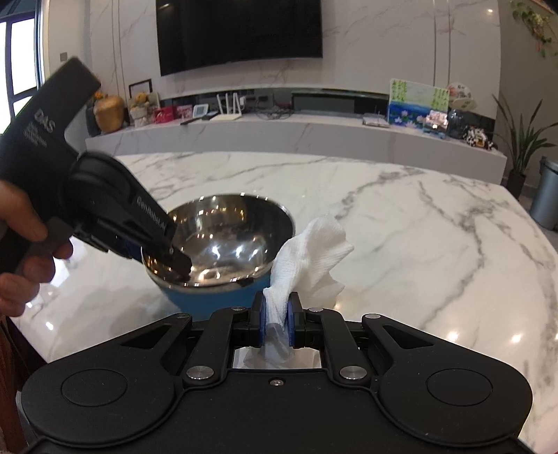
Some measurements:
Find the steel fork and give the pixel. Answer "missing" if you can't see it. missing
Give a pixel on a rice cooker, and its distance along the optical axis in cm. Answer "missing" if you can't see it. missing
